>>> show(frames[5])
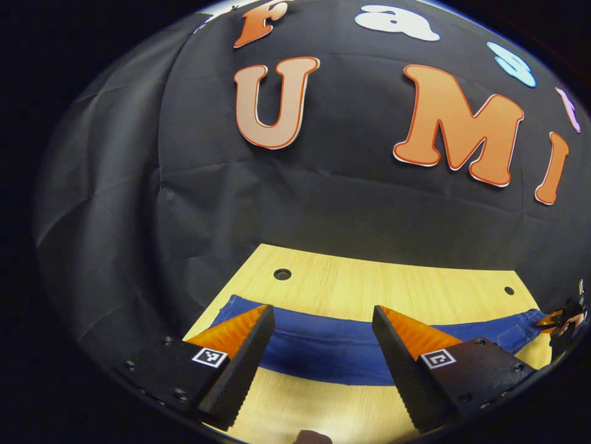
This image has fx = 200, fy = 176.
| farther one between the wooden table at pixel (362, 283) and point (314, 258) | point (314, 258) |
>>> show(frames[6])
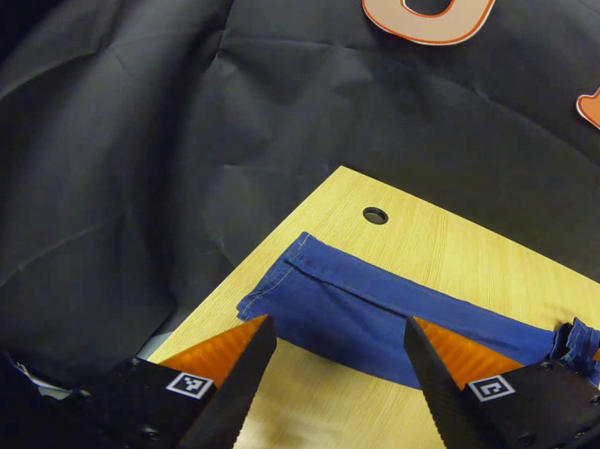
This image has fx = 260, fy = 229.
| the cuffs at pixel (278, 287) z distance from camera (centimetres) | 36.7 |
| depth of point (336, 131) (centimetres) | 53.5 |
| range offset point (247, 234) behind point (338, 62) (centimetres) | 37.4 |
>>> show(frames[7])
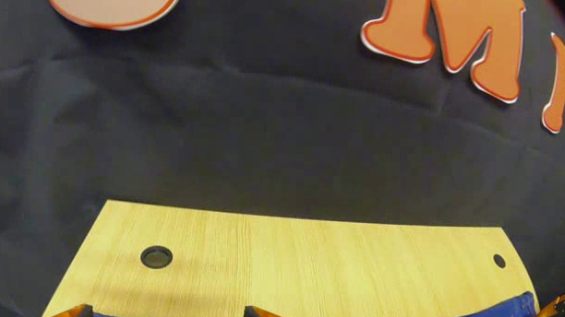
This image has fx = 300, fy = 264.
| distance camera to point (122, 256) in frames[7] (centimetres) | 41.3 |
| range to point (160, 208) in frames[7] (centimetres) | 53.9 |
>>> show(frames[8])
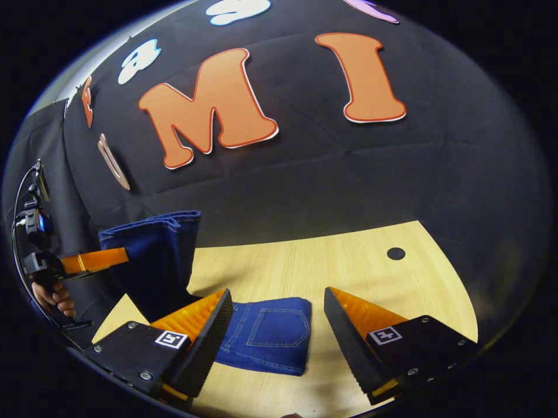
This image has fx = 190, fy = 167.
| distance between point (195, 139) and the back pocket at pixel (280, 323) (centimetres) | 54.6 |
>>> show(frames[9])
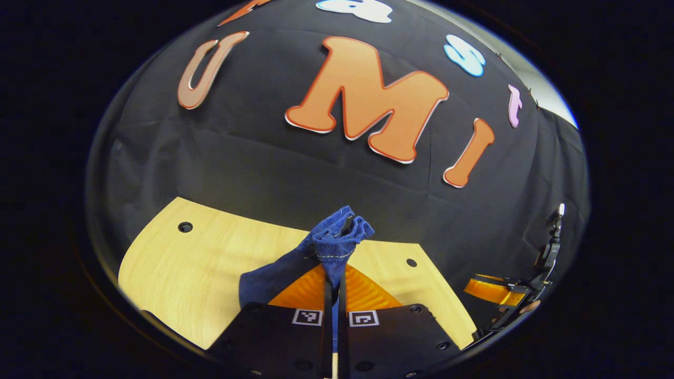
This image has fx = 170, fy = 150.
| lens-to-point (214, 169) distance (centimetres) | 39.1 |
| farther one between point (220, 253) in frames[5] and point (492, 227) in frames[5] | point (220, 253) in frames[5] |
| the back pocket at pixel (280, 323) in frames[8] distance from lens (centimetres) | 32.1 |
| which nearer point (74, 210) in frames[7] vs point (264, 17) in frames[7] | point (264, 17) in frames[7] |
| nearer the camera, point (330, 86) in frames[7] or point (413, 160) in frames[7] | point (330, 86) in frames[7] |
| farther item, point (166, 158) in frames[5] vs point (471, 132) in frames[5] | point (166, 158) in frames[5] |
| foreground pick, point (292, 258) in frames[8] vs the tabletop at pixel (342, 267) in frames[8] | tabletop at pixel (342, 267) in frames[8] |
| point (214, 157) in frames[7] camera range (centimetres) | 49.0 |
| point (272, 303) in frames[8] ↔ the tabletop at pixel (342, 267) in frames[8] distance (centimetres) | 20.6 |
